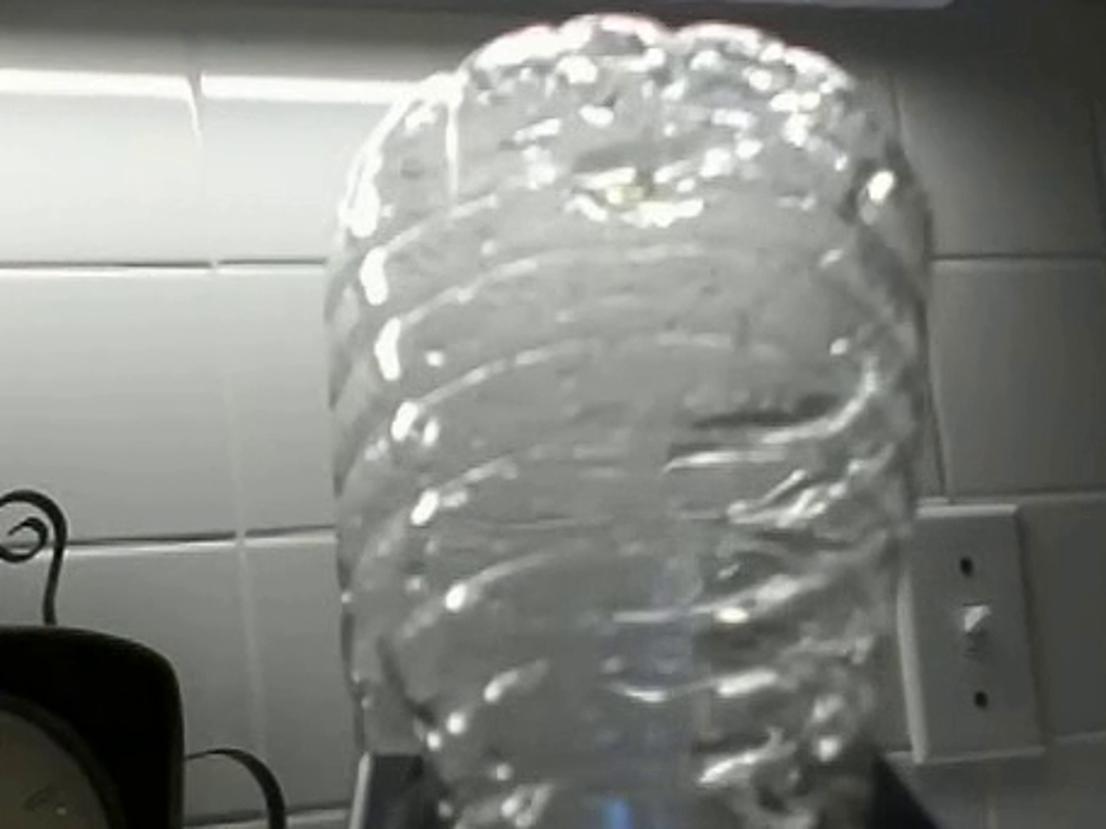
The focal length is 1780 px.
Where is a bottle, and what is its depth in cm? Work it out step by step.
Location: (634, 219)
Edge pixels: (346, 631), (887, 638)
Span in pixels = sqrt((887 - 346)^2 + (638 - 631)^2) = 541 px
True span: about 4.6 cm
Depth = focal length * true span / span in pixels = 1780 * 4.6 / 541 = 15.1 cm
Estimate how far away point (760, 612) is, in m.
0.14
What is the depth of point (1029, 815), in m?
0.87
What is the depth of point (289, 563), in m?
0.75
